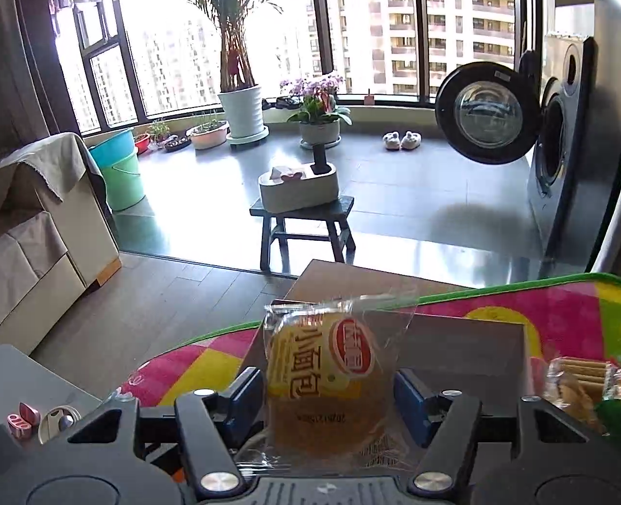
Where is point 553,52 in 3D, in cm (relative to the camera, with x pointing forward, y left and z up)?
(103.6, -93.3, 82.9)

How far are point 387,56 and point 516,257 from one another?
1747 mm

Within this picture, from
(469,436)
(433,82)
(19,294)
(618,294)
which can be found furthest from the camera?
(433,82)

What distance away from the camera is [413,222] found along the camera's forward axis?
4.966ft

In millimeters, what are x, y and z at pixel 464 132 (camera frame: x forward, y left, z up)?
(1553, -718, 586)

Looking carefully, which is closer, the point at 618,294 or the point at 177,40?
the point at 618,294

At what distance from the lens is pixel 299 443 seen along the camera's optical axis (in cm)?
11.4

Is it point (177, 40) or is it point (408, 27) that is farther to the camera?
point (177, 40)

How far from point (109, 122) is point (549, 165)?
4.14 metres

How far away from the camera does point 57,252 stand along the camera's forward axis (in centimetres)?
111.7

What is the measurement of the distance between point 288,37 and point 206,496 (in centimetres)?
285.0

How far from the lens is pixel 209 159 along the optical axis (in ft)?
8.10

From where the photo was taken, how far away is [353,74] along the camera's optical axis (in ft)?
7.98

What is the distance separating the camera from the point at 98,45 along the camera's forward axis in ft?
9.53

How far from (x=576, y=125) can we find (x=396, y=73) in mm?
1694

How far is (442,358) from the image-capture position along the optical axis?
0.26 m

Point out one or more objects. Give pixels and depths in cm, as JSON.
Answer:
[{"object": "wrapped bread bun", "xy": [327, 380], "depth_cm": 11.7}]

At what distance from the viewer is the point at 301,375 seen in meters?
0.12
